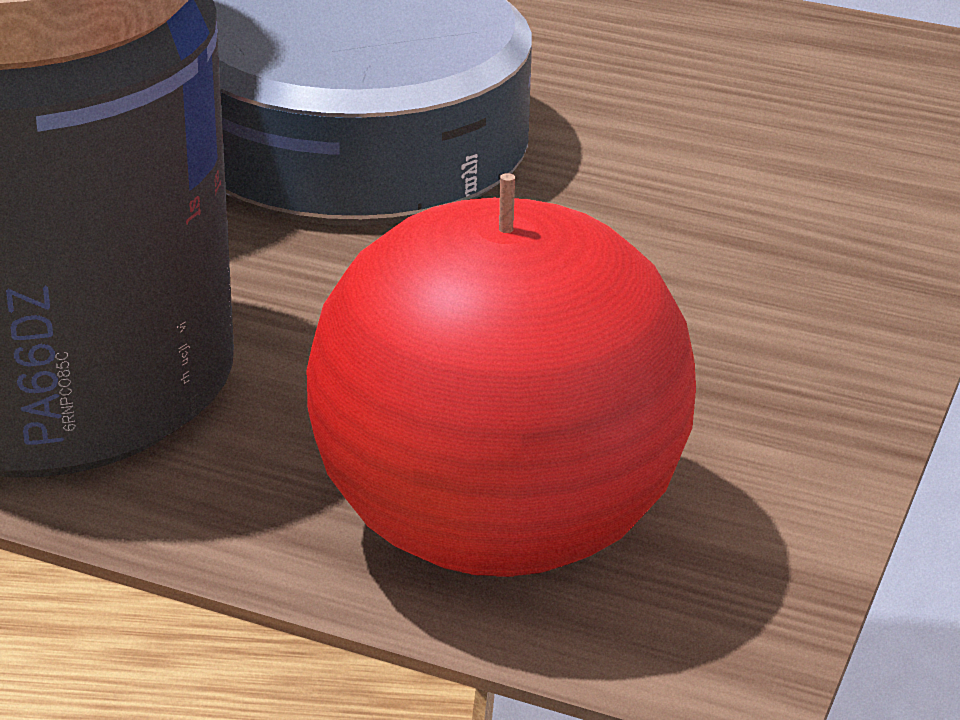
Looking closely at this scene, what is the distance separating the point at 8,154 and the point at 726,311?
170 millimetres

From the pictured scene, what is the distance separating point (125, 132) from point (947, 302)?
19.4 cm

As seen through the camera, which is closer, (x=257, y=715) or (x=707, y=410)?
(x=257, y=715)

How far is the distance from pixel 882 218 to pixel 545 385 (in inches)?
7.07

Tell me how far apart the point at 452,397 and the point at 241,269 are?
0.139 meters

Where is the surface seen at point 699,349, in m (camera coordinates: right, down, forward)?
(0.047, -0.002, 0.447)

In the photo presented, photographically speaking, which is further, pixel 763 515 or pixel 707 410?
pixel 707 410

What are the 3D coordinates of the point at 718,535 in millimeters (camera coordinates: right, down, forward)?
(45, 33, 393)

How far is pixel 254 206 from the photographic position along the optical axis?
49.1cm

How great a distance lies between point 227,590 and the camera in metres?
0.377

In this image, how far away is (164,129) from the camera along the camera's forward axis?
1.228 ft

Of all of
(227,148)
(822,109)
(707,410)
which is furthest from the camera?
(822,109)

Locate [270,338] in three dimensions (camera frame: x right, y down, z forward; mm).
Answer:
(-45, -5, 447)

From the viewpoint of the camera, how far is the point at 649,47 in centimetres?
57.4

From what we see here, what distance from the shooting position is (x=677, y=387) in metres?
0.359

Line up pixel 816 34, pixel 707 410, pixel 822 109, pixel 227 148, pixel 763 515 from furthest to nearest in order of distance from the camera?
pixel 816 34
pixel 822 109
pixel 227 148
pixel 707 410
pixel 763 515

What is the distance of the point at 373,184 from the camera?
1.569 feet

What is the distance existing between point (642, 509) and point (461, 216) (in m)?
0.060

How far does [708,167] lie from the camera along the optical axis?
0.516 metres

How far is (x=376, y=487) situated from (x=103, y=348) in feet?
0.214

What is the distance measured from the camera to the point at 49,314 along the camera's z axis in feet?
1.241

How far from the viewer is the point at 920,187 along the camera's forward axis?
1.673ft

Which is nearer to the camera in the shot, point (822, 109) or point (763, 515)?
point (763, 515)
